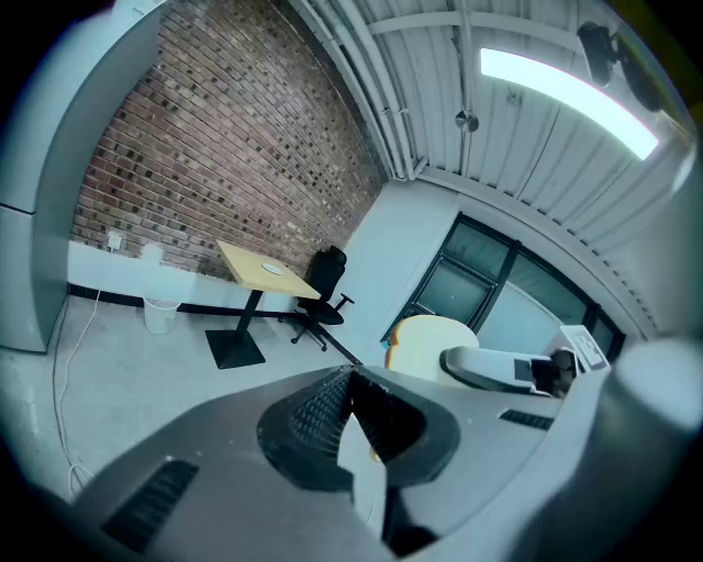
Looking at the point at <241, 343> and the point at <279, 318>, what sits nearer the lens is the point at <241, 343>.
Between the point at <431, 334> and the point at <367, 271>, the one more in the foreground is the point at <431, 334>.
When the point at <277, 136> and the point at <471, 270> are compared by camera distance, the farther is the point at <471, 270>.
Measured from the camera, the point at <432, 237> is 2.0 metres away.
